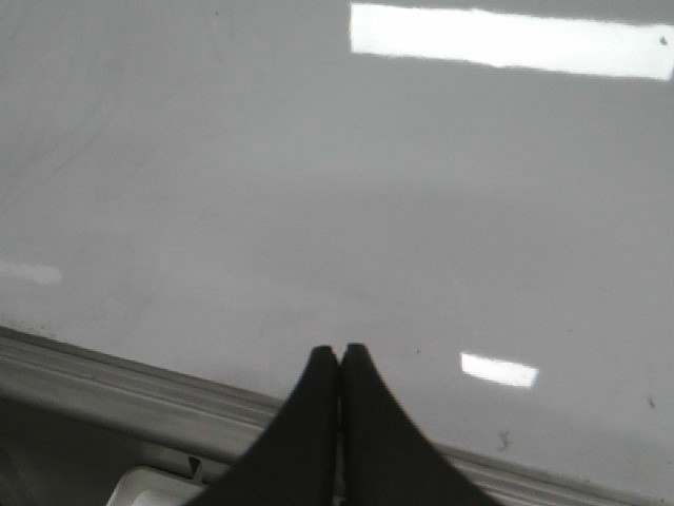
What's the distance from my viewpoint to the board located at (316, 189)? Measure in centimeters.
Looks like 16 cm.
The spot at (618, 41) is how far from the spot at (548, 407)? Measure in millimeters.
Looks like 108 mm.
